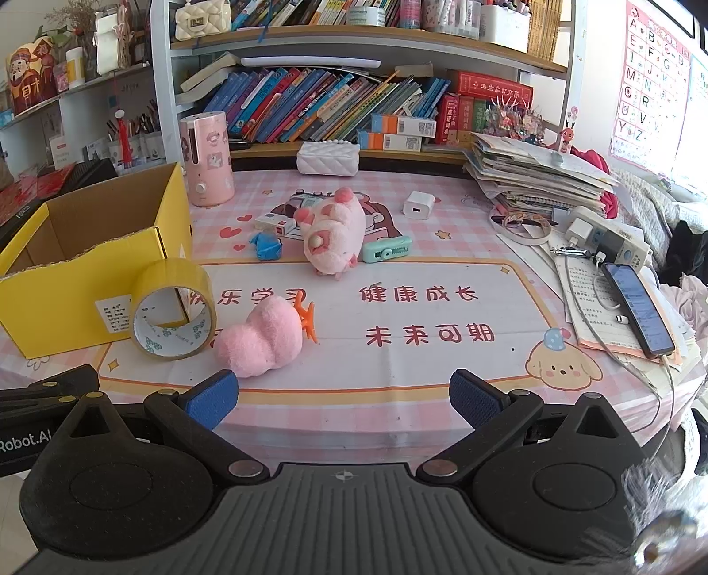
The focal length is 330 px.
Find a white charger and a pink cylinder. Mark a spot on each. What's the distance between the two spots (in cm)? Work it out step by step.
White charger: pixel (419, 205), depth ≈ 50.2 cm
Pink cylinder: pixel (206, 157), depth ≈ 48.3 cm
Offset in the image plane ≈ 35.7 cm
Depth offset = 50.2 - 48.3 = 1.9 cm
Total distance = √(offset in the image plane² + depth offset²) = √(35.7² + 1.9²) = 35.8 cm
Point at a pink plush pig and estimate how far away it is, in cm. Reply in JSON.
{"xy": [334, 236], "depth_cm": 35.1}
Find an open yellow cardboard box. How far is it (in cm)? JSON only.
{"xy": [79, 282], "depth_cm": 23.6}
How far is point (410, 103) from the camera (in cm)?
66.7
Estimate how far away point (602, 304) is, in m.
0.339
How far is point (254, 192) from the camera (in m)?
0.585
